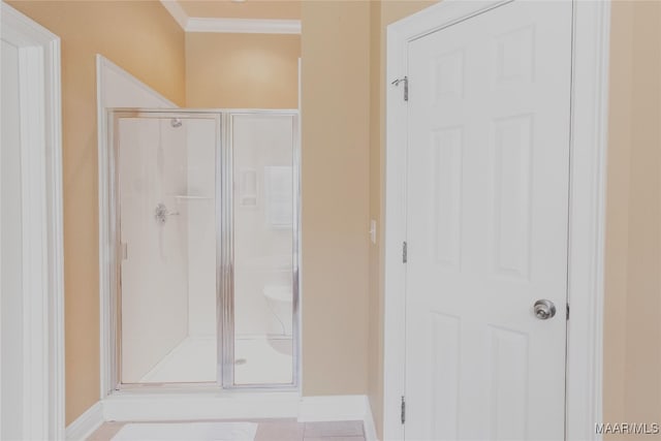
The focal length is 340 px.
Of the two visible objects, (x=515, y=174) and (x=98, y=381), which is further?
(x=98, y=381)

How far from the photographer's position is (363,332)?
203cm

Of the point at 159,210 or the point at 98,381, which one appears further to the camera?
the point at 159,210

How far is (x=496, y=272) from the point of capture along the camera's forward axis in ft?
4.20

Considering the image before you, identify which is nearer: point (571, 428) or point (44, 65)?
point (571, 428)

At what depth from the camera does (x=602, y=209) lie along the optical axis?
3.34 ft

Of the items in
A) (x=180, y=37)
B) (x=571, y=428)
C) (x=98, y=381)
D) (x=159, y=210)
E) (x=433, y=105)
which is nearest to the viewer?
(x=571, y=428)

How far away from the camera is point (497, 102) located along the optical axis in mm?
1248

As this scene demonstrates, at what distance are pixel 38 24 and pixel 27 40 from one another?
11 centimetres

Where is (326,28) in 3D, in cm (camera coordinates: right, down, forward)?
(-2, -108, 194)

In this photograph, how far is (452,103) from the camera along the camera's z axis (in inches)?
54.0

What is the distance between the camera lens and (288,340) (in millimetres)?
2514

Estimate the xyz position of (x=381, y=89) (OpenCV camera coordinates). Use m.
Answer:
(0.24, -0.62, 1.63)

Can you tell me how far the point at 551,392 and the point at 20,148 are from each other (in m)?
2.35

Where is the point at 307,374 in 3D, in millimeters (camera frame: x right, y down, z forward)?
(-136, 900, 2016)

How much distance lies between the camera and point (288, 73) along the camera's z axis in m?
3.39

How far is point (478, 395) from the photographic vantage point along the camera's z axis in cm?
135

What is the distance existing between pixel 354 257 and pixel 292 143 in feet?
2.81

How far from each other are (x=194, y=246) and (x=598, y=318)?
2.54 meters

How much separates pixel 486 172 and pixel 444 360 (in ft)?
2.59

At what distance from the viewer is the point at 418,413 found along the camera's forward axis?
153 cm

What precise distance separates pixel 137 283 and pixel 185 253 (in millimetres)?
483

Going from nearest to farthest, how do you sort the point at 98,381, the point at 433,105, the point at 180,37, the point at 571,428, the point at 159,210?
the point at 571,428 → the point at 433,105 → the point at 98,381 → the point at 159,210 → the point at 180,37
